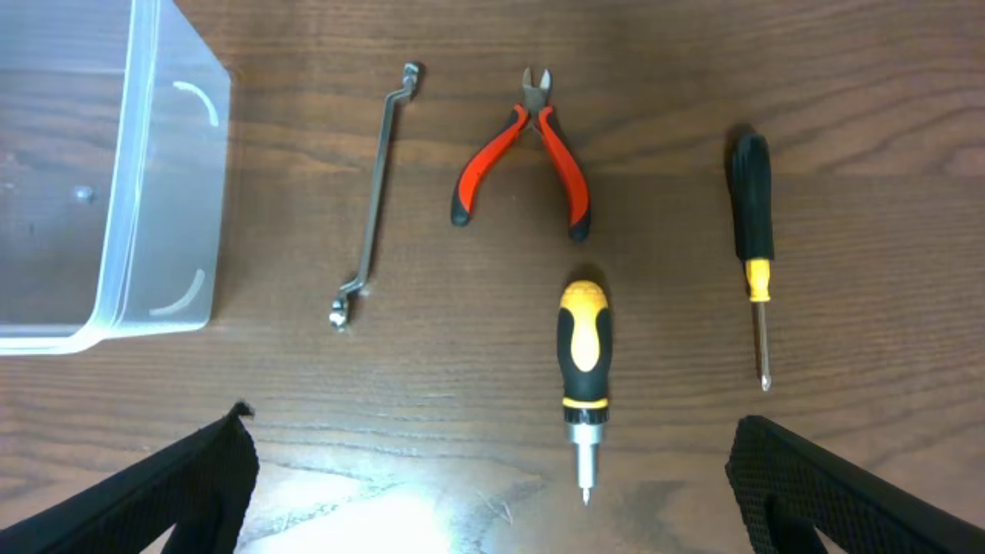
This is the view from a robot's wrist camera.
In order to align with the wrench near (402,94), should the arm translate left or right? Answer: That's left.
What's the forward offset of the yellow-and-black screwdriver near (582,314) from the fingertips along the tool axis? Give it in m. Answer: It's 0.159 m.
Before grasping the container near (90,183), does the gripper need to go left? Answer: yep
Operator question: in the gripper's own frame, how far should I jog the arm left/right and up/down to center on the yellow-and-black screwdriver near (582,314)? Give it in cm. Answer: It's 4.9 cm to the right and 5.7 cm down.
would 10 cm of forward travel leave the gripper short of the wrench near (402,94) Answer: yep
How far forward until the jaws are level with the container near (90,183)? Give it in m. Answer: 0.221 m in the pointing direction.
